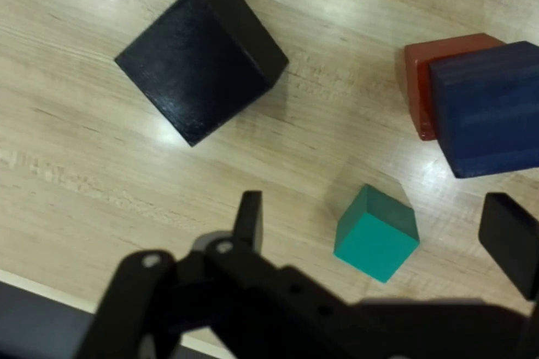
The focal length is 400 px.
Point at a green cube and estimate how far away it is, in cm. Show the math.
Location: (375, 246)
Endpoints: (342, 214), (412, 253)
Apparent span = sqrt((412 - 342)**2 + (253 - 214)**2) = 80 px
True span ~ 6.0 cm
Distance = focal length * true span / apparent span = 400 * 6.0 / 80 = 30.0 cm
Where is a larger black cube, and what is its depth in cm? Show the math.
Location: (195, 69)
Endpoints: (163, 12), (248, 105)
Apparent span = sqrt((248 - 163)**2 + (105 - 12)**2) = 126 px
True span ~ 6.4 cm
Distance = focal length * true span / apparent span = 400 * 6.4 / 126 = 20.3 cm
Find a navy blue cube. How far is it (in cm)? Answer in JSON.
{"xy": [504, 110], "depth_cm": 18.0}
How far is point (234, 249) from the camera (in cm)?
11.2
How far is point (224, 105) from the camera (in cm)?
22.6
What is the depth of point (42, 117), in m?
0.327
